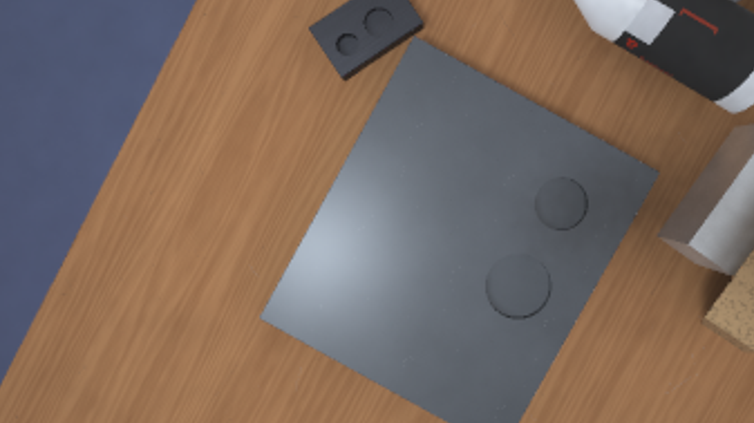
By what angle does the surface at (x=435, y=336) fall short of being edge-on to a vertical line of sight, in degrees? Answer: ~90°
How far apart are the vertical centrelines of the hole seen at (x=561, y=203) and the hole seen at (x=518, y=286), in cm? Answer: ~6.2 cm
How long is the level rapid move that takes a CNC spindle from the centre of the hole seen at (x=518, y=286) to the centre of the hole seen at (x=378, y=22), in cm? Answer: ~20.2 cm
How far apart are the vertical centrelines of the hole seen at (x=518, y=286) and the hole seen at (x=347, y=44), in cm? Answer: ~20.0 cm
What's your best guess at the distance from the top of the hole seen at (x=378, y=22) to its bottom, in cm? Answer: ~0.6 cm
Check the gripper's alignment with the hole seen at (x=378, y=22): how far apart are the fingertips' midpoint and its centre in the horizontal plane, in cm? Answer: ~17.9 cm
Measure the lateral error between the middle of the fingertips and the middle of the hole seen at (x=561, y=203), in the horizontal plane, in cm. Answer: ~8.8 cm
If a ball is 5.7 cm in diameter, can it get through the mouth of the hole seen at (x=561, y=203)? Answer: no
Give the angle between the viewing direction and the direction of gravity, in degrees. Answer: ~7°
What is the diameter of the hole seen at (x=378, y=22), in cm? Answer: ~2.0 cm
